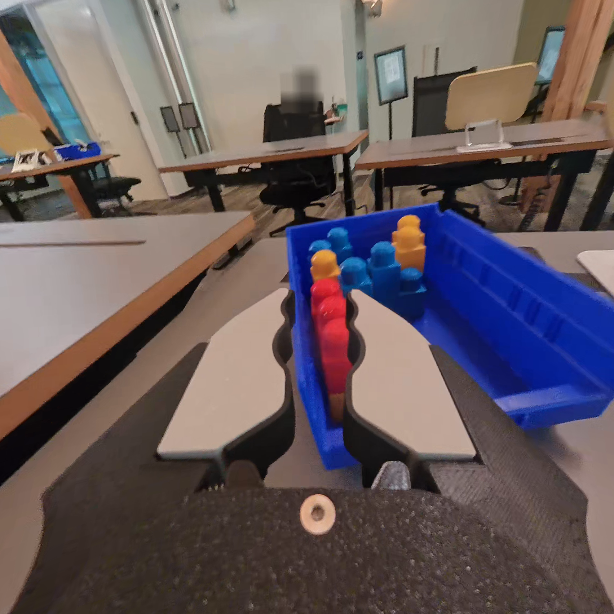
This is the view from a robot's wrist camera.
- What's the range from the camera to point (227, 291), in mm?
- Looks like 499 millimetres.
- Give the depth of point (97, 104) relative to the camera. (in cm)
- I'd estimate 441.5 centimetres.
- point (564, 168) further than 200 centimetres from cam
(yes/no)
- no
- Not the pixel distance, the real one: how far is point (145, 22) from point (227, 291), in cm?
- Approximately 553.5 centimetres.
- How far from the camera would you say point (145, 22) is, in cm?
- The camera is 406.8 centimetres from point (145, 22).
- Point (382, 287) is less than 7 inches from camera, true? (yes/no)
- no
